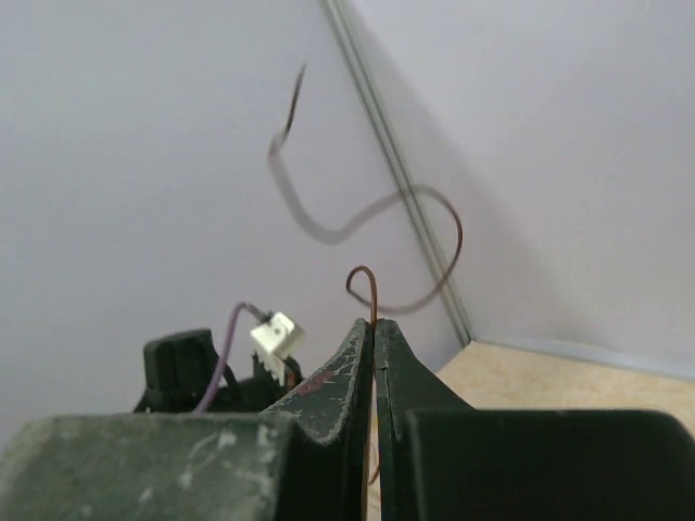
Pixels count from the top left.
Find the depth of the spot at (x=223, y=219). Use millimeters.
849 mm, roughly.

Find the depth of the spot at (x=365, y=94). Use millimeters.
989 mm, roughly.

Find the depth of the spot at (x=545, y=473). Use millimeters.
30 mm, roughly.

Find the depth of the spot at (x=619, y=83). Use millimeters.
606 mm, roughly.

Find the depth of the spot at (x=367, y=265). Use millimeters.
1001 mm, roughly.

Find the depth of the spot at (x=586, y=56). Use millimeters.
625 mm, roughly.

